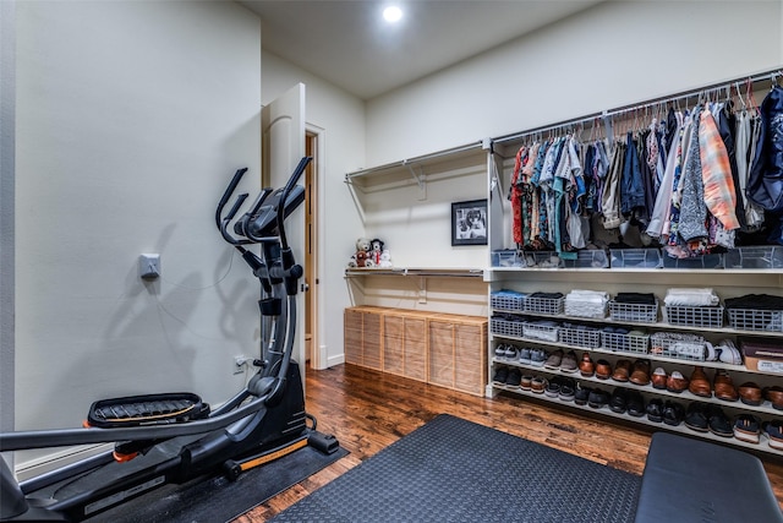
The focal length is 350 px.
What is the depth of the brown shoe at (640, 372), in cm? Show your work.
Edges: (640, 359), (640, 385)
Real span across the line of sight ≈ 17.0 cm
Apparent span = 385 - 359 = 26 px
Distance from the camera = focal length × real span / apparent span = 350 × 17.0 / 26 = 228.8 cm
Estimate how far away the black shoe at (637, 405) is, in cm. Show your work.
Edges: (635, 391), (635, 416)
Real span across the line of sight ≈ 16.8 cm
Apparent span = 416 - 391 = 25 px
Distance from the camera = focal length × real span / apparent span = 350 × 16.8 / 25 = 235.2 cm
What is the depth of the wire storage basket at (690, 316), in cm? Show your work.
Edges: (663, 316), (724, 316)
Real span across the line of sight ≈ 36.2 cm
Apparent span = 724 - 663 = 61 px
Distance from the camera = focal length × real span / apparent span = 350 × 36.2 / 61 = 207.7 cm
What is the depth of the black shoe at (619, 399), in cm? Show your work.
Edges: (618, 387), (618, 413)
Real span across the line of sight ≈ 17.9 cm
Apparent span = 413 - 387 = 26 px
Distance from the camera = focal length × real span / apparent span = 350 × 17.9 / 26 = 241.0 cm
